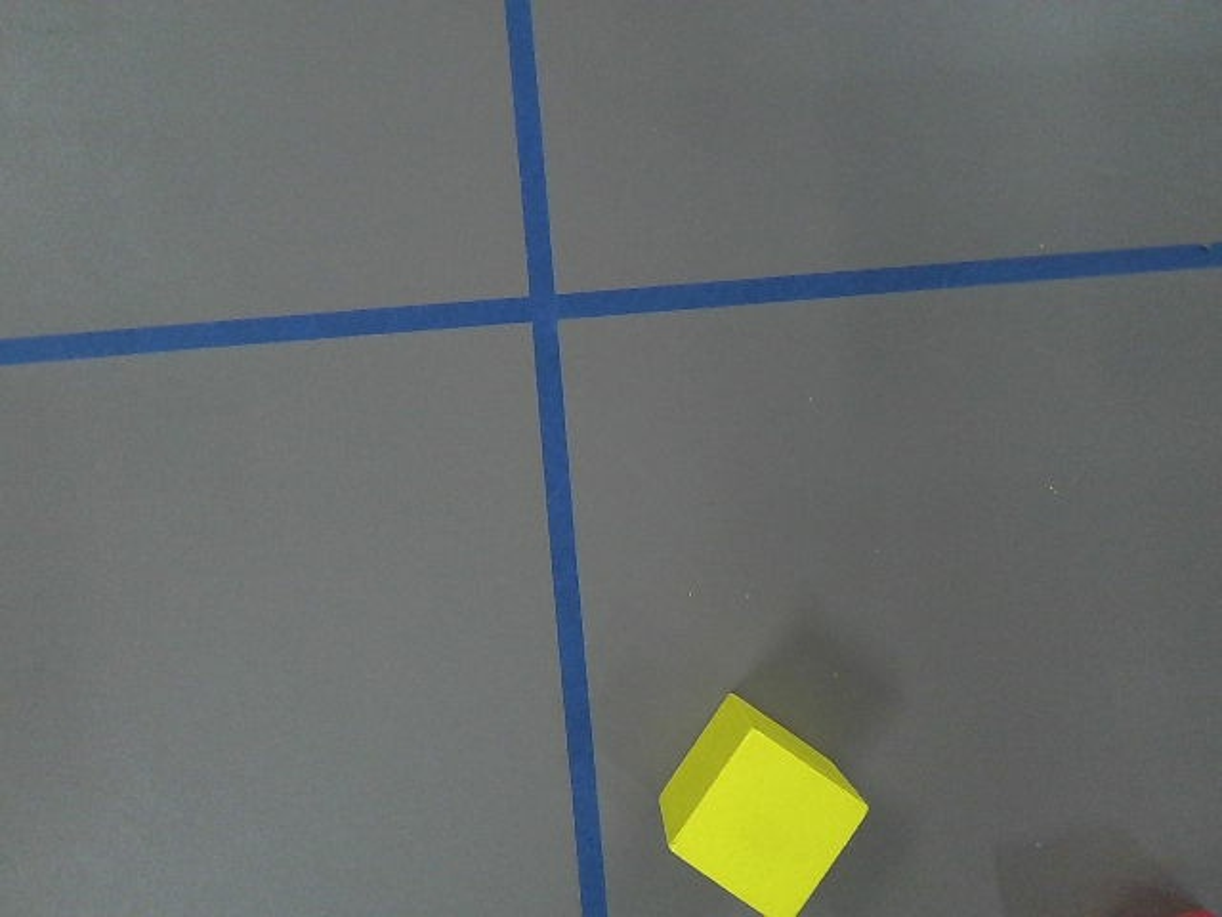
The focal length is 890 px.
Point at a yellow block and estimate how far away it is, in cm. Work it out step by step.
Pixel: (760, 812)
Opposite edges: (684, 759), (832, 862)
Size in pixels = sqrt((832 - 684)^2 + (862 - 759)^2) = 180 px
True size ≈ 6.4 cm
Depth = focal length * true size / size in pixels = 890 * 6.4 / 180 = 31.6 cm
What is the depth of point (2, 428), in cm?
34.1
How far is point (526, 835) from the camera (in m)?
0.346
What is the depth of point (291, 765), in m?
0.344
